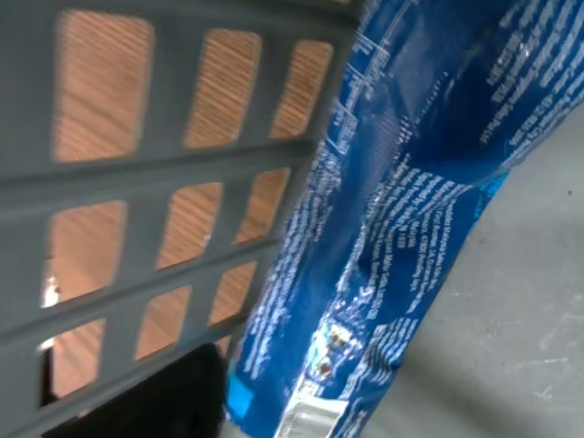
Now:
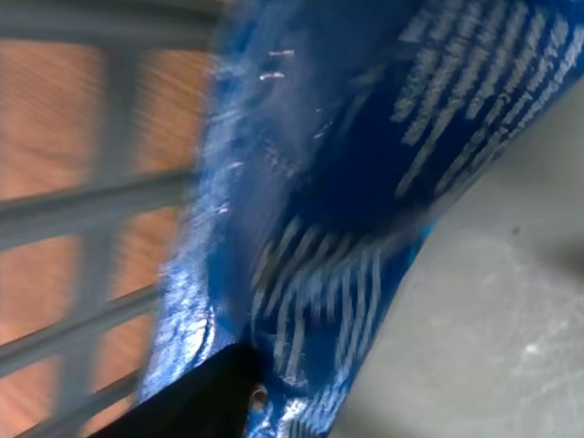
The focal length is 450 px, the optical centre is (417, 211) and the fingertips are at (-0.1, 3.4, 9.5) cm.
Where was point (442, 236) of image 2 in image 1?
[506, 199]
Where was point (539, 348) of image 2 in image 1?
out of view
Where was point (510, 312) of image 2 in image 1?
[561, 265]
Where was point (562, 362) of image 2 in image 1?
out of view
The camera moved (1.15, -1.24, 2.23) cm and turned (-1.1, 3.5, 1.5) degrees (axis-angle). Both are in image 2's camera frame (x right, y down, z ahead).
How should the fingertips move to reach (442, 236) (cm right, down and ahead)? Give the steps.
Match in image 1: (506, 199)
Lens distortion: small
Corrected for the turn = (506, 199) rotated by (1.1, -3.5, -1.5) degrees = (477, 189)
Parallax in y = 189 - 236 = -47 px
Pixels from centre = 189 - 211 = -22 px
Depth = (focal length * move down - pixels from centre * move ahead) / parallax = (450 * (-1.24) - (-22) * 2.23) / (-47) = (-558 - (-49.06)) / (-47) = -508.94 / (-47) = 10.8 cm
Right of the camera = (x - centre x) * depth / focal length = (442 - 417) * 10.8 / 450 = 0.6 cm
Down from the camera = (y - centre y) * depth / focal length = (236 - 211) * 10.8 / 450 = 0.6 cm
From the fingertips = (right, down, depth) - fingertips = (0.6, 0.6, 10.8) - (-0.1, 3.4, 9.5) = (0.7, -2.8, 1.3) cm
Would the fingertips close on that exact spot? no
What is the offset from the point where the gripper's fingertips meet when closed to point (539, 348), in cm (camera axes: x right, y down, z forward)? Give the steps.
Match in image 1: out of view, so can't triangulate
Estimated depth ~ 10.7 cm
Right of the camera = (x - centre x) * depth / focal length = (539 - 417) * 10.7 / 450 = 2.9 cm
Down from the camera = (y - centre y) * depth / focal length = (348 - 211) * 10.7 / 450 = 3.3 cm
From the fingertips = (right, down, depth) - fingertips = (2.9, 3.3, 10.7) - (-0.1, 3.4, 9.5) = (3.0, -0.1, 1.2) cm
Would the fingertips close on that exact spot? maybe
